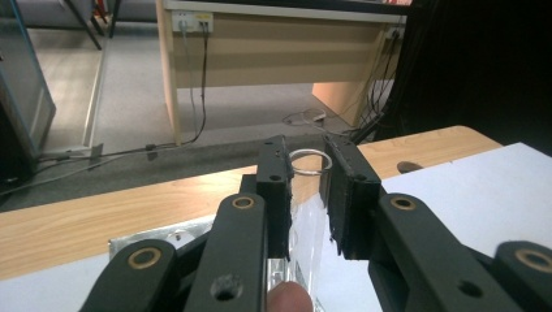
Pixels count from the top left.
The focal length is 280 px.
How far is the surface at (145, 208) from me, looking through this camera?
The depth of the surface at (145, 208) is 0.310 m.
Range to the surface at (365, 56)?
Measured from the camera, the surface at (365, 56) is 1.705 m away.
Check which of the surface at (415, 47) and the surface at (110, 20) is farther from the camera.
Between the surface at (415, 47) and the surface at (110, 20), the one lying at greater depth is the surface at (110, 20).
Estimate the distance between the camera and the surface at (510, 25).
The surface at (510, 25) is at a depth of 1.031 m.
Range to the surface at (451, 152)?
The photo places the surface at (451, 152) at a depth of 0.489 m.
